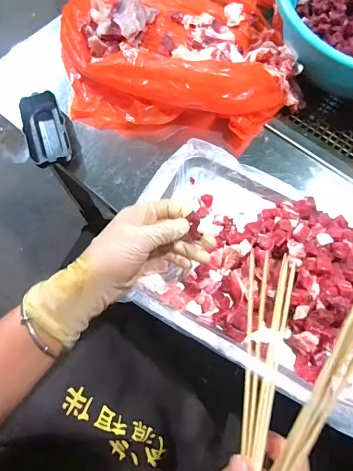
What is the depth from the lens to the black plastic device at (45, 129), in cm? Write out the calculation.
Edges: (36, 93), (51, 165)
True size parallel to the image plane ≈ 9.9 cm
Apparent size = √((51 - 36)² + (165 - 93)²) = 74 px
Focal length ≈ 340 px
Depth = focal length · true size / apparent size = 340 · 9.9 / 74 = 45.5 cm
